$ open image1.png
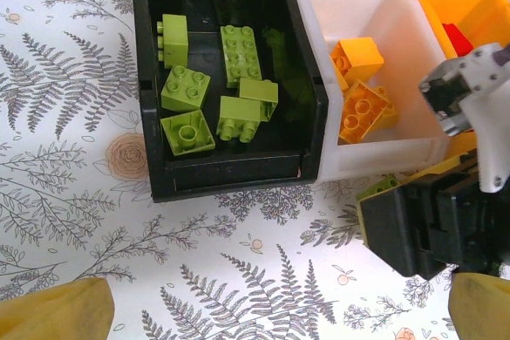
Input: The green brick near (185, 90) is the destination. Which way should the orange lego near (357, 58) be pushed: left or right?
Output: Left.
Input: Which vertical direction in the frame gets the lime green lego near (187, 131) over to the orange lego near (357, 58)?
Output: Up.
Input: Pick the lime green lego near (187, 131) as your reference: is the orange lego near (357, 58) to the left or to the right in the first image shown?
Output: Right.
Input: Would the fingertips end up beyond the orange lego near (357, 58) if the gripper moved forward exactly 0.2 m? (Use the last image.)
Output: No.
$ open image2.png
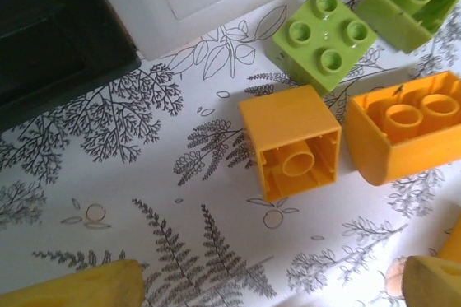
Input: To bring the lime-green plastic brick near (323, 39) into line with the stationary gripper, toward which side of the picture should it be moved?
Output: Left.
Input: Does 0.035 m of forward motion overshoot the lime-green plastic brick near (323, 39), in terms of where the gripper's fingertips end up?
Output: No.
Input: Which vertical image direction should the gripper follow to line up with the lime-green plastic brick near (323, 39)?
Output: Up.
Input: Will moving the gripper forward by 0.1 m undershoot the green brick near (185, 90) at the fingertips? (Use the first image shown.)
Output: Yes.
